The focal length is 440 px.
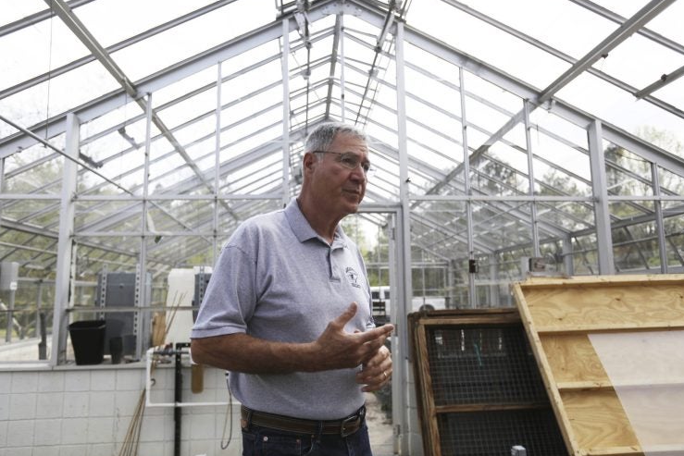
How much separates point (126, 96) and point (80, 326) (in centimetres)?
251

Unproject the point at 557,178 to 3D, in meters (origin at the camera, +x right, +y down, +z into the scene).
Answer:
(2.55, -0.59, 5.21)

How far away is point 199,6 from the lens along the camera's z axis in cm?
444

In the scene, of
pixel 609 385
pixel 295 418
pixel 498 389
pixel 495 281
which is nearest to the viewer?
pixel 295 418

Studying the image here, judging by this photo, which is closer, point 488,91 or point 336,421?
point 336,421

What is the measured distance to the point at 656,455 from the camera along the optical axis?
1.14 meters

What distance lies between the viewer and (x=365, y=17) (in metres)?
5.37

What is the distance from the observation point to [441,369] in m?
3.27

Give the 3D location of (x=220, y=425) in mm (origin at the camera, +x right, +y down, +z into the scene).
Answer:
(-1180, 1919, 4283)

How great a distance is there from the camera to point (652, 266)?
5.20m

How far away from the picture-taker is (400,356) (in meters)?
4.72

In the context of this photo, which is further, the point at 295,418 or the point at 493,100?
the point at 493,100

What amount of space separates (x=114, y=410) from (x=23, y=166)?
2751mm

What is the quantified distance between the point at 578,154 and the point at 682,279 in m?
2.85

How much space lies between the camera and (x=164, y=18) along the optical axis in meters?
4.33

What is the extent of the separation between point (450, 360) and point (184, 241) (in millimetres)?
3042

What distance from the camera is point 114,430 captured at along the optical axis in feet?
13.8

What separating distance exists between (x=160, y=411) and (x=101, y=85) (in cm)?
338

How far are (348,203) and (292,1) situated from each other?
4609 mm

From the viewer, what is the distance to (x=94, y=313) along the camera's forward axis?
459 centimetres

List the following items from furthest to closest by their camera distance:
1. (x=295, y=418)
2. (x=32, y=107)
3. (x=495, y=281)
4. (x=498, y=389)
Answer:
(x=495, y=281)
(x=32, y=107)
(x=498, y=389)
(x=295, y=418)

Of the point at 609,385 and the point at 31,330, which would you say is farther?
the point at 31,330

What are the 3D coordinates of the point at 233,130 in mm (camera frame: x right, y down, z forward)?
(-1385, -1243, 5627)
